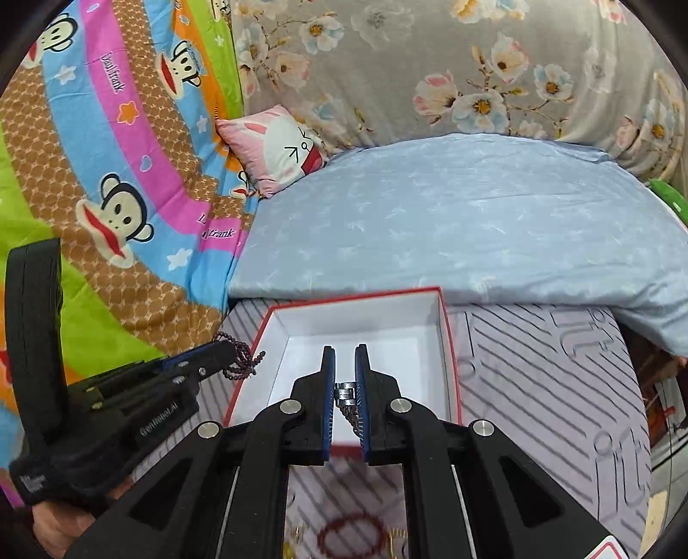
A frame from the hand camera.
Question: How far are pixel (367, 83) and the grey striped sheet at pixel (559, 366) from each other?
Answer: 102.1 cm

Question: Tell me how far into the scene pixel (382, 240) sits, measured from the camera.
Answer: 46.9 cm

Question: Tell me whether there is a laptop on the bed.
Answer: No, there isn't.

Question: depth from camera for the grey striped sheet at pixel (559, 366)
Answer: 23.2 cm

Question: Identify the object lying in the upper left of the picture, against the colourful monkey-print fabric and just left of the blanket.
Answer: It is a pink and white pillow with a cartoon animal face on it.

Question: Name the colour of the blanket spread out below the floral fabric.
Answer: Light blue.

